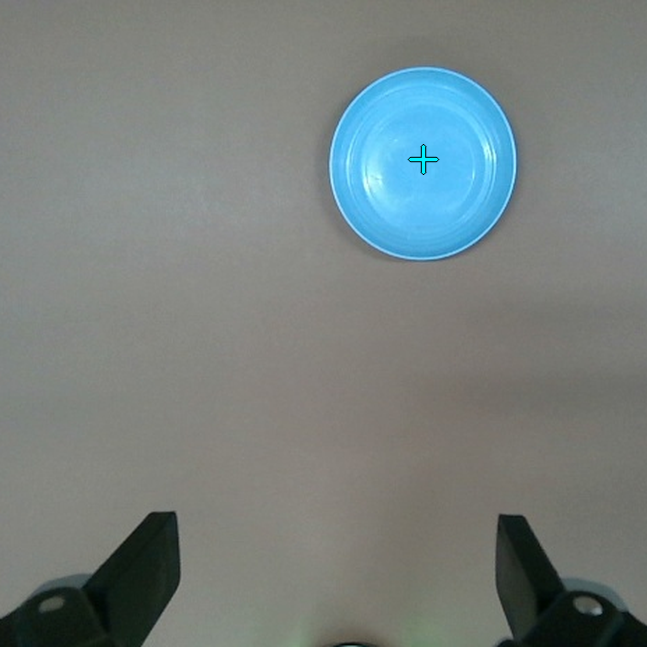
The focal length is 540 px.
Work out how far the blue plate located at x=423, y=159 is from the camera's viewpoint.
roughly 0.596 meters
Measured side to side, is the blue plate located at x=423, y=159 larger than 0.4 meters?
no
